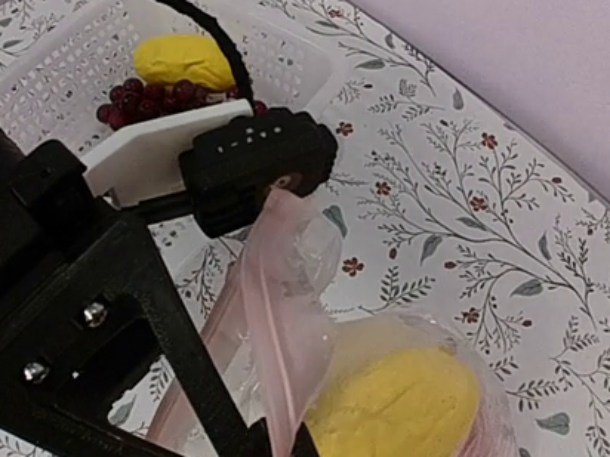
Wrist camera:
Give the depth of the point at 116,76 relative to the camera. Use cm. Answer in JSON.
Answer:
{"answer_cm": 49.2}
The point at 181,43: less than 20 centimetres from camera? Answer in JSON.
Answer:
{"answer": false}
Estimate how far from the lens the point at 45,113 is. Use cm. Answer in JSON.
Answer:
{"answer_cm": 43.6}
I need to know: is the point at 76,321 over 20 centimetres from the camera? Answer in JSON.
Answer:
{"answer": false}
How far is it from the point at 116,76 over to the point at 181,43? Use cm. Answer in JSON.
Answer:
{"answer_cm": 10.0}
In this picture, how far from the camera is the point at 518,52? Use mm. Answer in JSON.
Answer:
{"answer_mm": 443}
